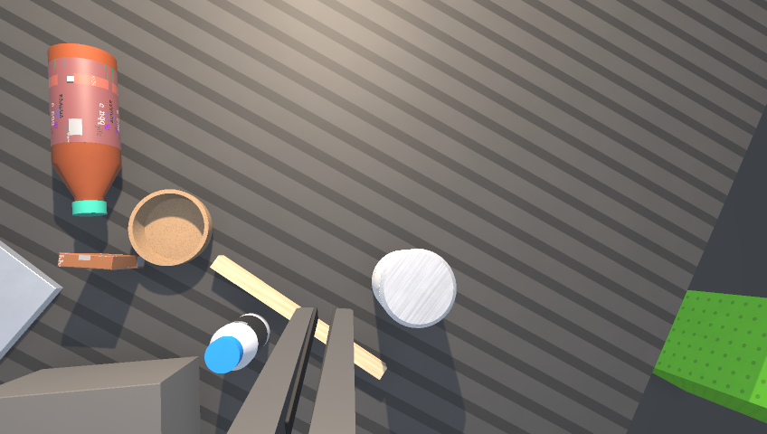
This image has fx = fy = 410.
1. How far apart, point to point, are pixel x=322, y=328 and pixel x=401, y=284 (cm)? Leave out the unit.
12.8
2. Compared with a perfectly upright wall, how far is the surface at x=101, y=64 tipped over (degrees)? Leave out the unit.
29
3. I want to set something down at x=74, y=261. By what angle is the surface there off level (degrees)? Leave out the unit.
1
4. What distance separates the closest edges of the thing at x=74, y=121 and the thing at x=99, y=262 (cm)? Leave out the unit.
4.0
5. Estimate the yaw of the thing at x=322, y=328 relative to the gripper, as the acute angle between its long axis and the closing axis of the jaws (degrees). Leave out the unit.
32
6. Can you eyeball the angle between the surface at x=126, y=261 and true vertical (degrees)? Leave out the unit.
0
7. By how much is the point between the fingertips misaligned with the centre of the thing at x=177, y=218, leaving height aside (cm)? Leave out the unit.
19.0
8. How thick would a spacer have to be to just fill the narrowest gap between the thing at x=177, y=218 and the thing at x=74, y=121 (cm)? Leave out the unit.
2.4
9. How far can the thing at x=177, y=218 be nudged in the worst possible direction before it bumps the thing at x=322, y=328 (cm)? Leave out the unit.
1.8
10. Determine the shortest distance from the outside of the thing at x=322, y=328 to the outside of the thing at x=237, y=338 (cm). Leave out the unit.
1.8
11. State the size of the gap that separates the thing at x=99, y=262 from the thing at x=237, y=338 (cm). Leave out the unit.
11.9
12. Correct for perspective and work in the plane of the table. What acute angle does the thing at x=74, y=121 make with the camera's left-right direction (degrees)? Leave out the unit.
84
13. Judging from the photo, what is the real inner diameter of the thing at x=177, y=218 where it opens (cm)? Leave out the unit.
7.5
